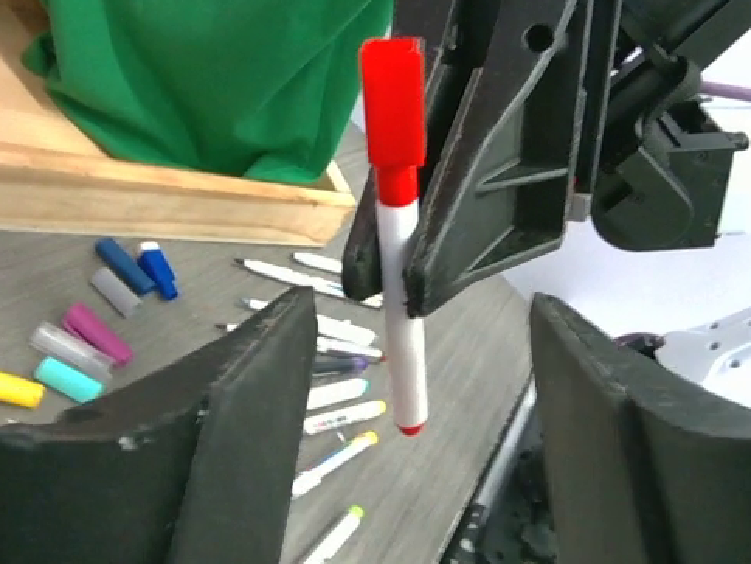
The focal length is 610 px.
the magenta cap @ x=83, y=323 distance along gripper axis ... 8 cm
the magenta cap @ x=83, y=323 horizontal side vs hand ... left
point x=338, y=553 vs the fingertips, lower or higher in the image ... lower
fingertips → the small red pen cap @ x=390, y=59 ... 6 cm
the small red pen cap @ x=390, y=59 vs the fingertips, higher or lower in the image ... higher
